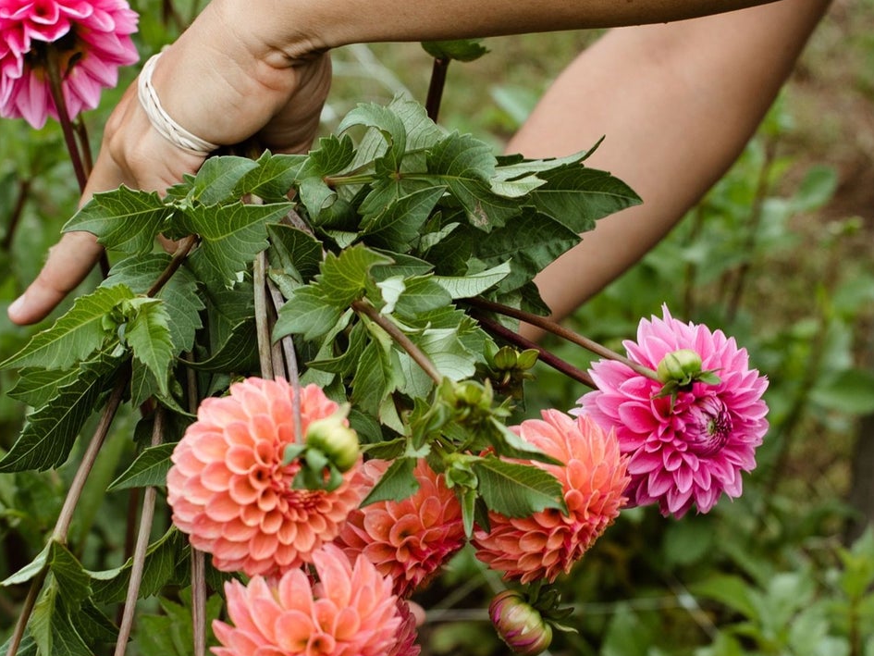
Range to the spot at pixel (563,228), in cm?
Estimated at 106.4 centimeters.

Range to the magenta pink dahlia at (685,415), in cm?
Estimated at 97.3 centimeters.

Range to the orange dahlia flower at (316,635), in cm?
Estimated at 89.0 centimeters.

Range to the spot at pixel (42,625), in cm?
Estimated at 99.3 centimeters.

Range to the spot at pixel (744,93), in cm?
Estimated at 136.3 centimeters.

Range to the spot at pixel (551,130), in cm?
Estimated at 135.5 centimeters.

